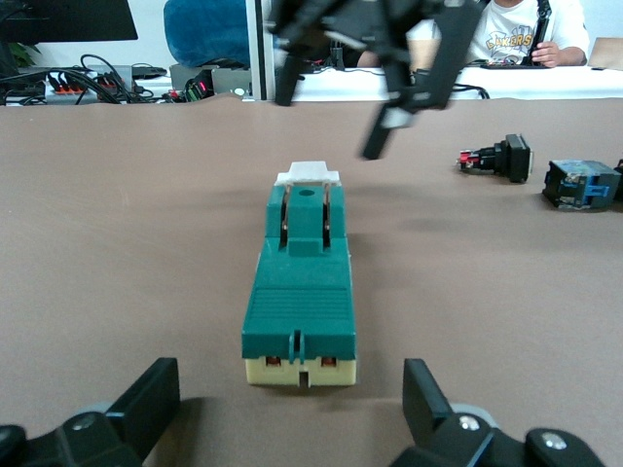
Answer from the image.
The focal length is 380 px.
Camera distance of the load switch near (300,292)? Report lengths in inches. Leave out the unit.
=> 6.1
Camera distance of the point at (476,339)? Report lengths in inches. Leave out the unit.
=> 6.8
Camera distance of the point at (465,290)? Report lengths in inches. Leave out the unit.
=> 8.1
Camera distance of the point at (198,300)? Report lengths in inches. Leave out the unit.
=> 7.8
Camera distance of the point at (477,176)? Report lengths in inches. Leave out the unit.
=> 14.1
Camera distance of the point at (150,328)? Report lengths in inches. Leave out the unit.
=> 7.1
